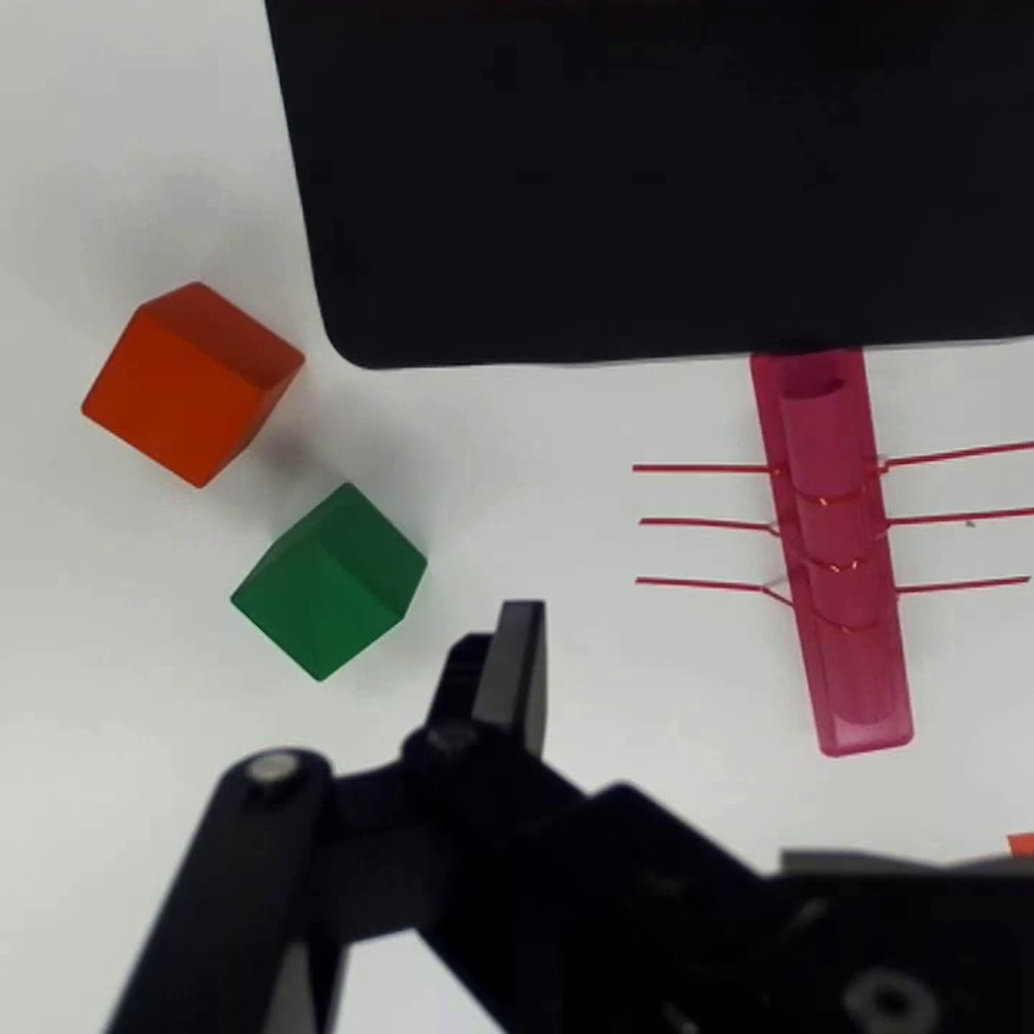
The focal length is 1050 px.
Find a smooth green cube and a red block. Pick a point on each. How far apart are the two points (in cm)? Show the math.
Smooth green cube: pixel (328, 586), depth ≈ 40.1 cm
Red block: pixel (201, 368), depth ≈ 36.4 cm
Offset across the image ≈ 8.5 cm
Depth offset = 40.1 − 36.4 = 3.7 cm
Total distance = √(offset across the image² + depth offset²) = √(8.5² + 3.7²) = 9.3 cm
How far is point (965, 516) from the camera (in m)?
0.440
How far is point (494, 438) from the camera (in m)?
0.429
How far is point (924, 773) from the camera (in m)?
0.495
